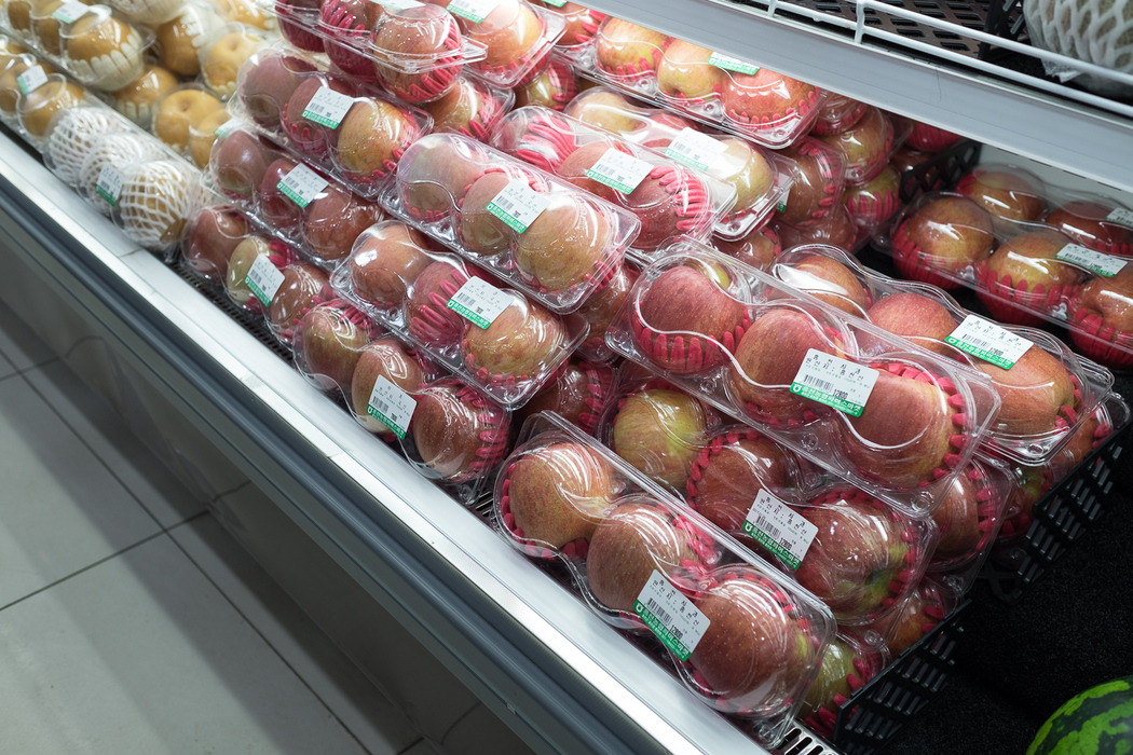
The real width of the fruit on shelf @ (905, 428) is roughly 8 centimetres.
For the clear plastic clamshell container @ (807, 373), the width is 10 centimetres.
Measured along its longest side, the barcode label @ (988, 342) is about 5 centimetres.
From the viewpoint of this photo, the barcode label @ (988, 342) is 82 centimetres away.
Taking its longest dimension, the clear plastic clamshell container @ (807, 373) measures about 26 centimetres.
